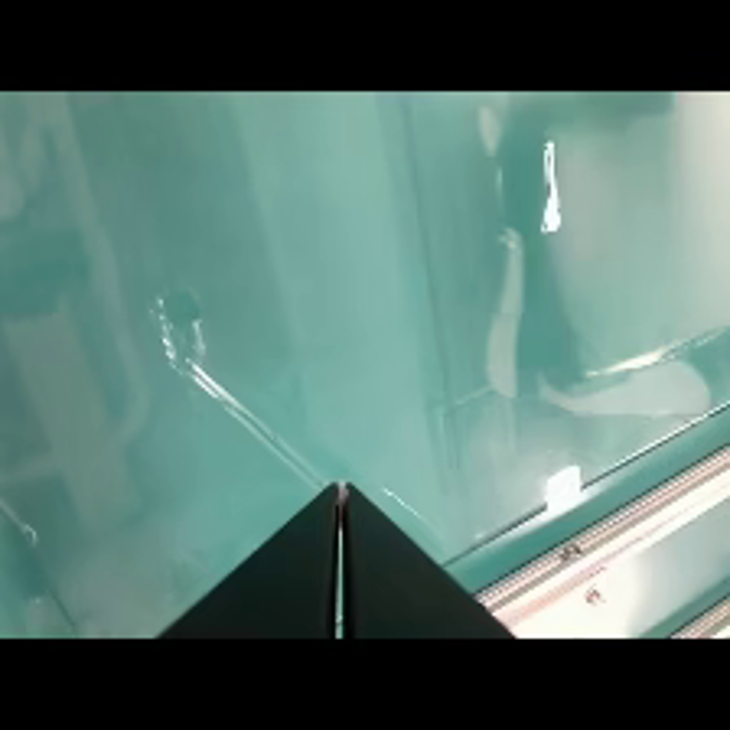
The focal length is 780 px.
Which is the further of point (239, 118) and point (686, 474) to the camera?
point (686, 474)

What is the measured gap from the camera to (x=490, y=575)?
438 millimetres

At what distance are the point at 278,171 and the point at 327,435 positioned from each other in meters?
0.121

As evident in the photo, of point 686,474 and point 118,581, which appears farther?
point 686,474

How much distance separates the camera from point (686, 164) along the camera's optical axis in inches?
16.25

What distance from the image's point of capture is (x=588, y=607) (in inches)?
18.90

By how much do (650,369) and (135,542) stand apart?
0.297m

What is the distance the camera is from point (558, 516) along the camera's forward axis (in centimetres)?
44.7

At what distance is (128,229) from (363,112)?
0.352 ft

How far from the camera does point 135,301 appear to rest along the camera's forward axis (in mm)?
303

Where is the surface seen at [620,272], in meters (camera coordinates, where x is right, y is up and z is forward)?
(0.149, 0.056, 0.415)

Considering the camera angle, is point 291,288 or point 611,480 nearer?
point 291,288

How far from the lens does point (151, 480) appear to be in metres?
0.328

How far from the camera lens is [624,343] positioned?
43.2 cm

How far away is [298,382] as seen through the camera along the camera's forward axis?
346 mm

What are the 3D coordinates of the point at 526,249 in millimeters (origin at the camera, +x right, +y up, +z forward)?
(91, 63, 382)

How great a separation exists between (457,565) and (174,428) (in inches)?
7.23

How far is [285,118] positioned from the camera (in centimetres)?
30.7

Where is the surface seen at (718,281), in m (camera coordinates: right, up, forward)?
(0.217, 0.055, 0.450)

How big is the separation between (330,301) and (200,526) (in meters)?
0.114

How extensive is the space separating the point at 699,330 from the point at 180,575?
12.63 inches
